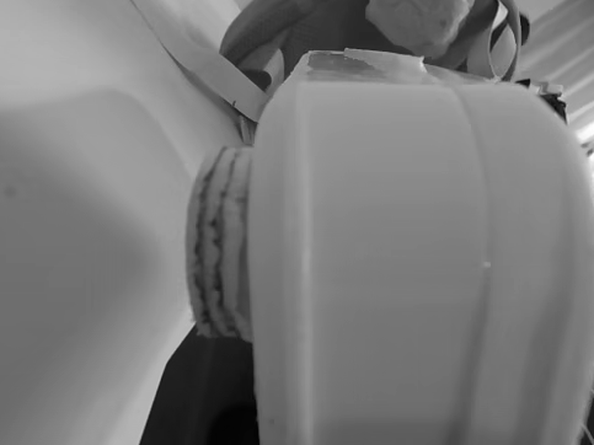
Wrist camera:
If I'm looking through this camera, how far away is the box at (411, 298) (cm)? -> 5.4
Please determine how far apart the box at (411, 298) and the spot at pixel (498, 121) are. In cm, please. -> 2.6
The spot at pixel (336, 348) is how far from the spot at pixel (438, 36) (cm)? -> 34.7
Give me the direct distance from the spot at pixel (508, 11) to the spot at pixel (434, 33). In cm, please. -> 6.2
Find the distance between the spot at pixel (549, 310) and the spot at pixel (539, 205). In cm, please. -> 1.2
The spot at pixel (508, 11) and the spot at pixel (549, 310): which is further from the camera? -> spot at pixel (508, 11)
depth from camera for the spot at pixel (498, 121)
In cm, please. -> 6.1
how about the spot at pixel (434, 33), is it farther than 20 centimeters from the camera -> yes
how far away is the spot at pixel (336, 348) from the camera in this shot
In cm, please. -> 5.4
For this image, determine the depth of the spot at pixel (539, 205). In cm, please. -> 5.6
